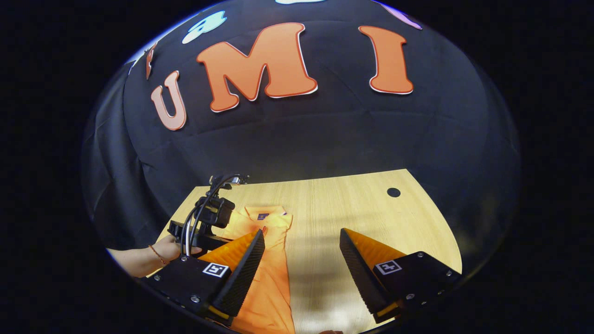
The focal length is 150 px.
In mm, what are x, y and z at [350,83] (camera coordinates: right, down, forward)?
(144, -274, 328)

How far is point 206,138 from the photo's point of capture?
0.490 metres

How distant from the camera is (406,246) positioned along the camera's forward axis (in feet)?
0.901

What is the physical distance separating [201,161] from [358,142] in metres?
0.665

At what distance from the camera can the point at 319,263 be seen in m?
0.296

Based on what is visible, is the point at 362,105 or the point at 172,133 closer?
the point at 362,105

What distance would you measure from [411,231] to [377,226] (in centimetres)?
12.0

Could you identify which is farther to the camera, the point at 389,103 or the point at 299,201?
the point at 299,201

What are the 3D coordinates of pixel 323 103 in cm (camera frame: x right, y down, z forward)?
(7.3, -21.9, 38.6)

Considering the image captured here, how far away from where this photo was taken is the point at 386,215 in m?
0.392

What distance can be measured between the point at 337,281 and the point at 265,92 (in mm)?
582

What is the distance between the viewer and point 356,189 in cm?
53.3

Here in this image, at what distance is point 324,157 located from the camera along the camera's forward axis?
53.8 centimetres

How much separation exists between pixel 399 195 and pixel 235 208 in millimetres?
628

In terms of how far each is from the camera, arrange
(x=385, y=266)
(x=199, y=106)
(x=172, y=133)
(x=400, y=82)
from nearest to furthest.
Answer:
1. (x=385, y=266)
2. (x=400, y=82)
3. (x=199, y=106)
4. (x=172, y=133)

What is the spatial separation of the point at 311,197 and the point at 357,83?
0.457m

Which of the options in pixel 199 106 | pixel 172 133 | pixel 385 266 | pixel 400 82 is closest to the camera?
pixel 385 266

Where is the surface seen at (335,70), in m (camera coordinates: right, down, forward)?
(0.101, -0.304, 0.304)

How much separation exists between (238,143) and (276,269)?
47.4 cm

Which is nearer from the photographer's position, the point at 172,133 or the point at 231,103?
the point at 231,103

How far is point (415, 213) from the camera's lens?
0.361 m

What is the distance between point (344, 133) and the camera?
0.455m

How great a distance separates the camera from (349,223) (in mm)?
404
